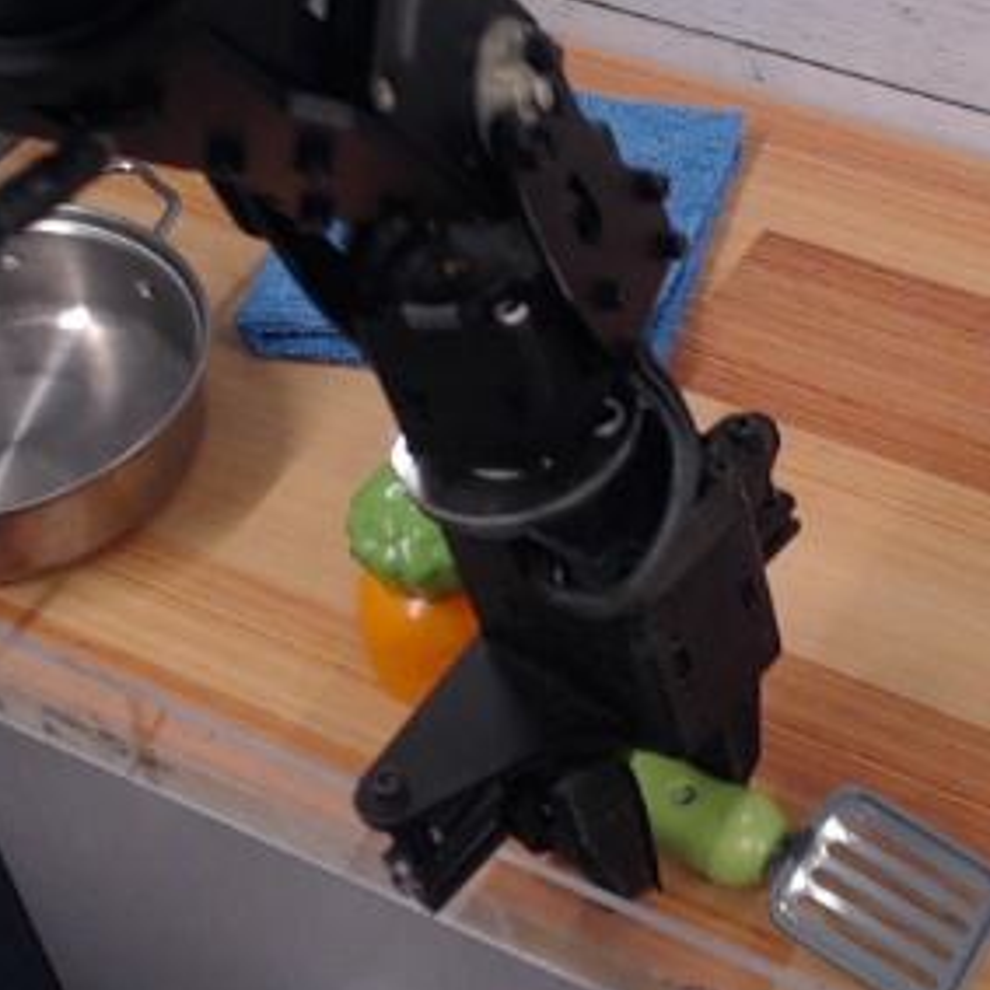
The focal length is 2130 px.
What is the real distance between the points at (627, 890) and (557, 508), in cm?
10.0
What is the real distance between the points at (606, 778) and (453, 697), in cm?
3.2
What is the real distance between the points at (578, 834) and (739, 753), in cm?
4.6
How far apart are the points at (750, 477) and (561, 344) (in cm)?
7.3
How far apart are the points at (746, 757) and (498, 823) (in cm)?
6.0
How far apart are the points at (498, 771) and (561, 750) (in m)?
0.019
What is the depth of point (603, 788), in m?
0.365
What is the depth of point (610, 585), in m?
0.311
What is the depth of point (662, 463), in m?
0.321
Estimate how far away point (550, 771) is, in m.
0.358
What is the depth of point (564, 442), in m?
0.317
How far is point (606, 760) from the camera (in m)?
0.363
